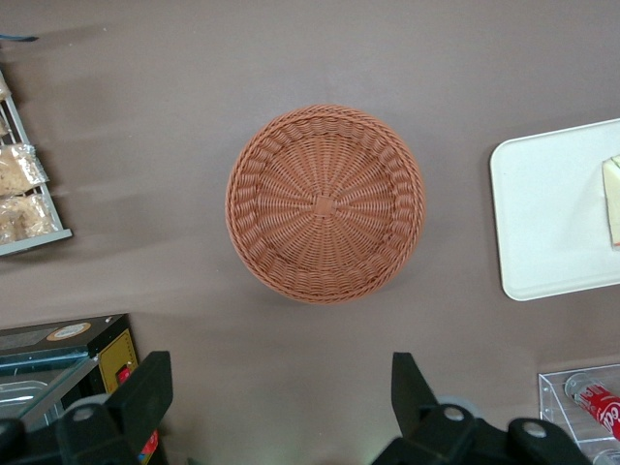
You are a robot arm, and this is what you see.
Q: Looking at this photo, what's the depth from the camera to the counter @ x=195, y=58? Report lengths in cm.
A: Estimated at 56.6 cm.
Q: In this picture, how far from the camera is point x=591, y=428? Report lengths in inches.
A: It's 26.1 in away.
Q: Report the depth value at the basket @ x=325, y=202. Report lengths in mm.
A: About 593 mm from the camera.
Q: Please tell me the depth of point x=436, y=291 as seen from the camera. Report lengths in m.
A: Depth: 0.631 m.
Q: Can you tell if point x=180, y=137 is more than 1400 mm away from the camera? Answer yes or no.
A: no
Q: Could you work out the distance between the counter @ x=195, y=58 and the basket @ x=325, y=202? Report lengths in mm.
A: My estimate is 294 mm.
